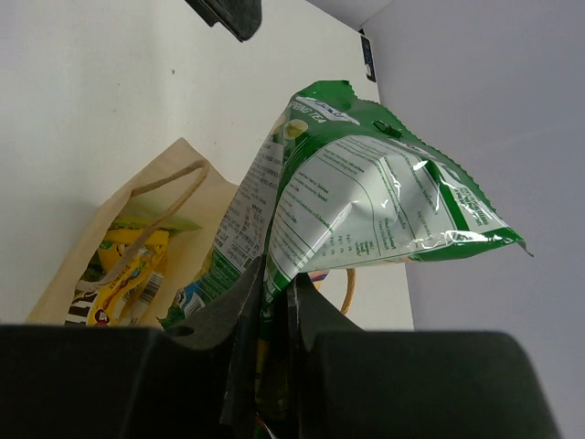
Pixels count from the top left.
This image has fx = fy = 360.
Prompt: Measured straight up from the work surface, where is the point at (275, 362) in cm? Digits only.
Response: 32.1

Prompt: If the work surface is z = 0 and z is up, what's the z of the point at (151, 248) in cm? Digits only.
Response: 6.9

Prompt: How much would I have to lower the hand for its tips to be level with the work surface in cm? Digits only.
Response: 29.4

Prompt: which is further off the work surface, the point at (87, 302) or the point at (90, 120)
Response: point at (87, 302)

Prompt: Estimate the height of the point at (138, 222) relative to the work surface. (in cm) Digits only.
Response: 7.7

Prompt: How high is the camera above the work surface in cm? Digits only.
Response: 41.0

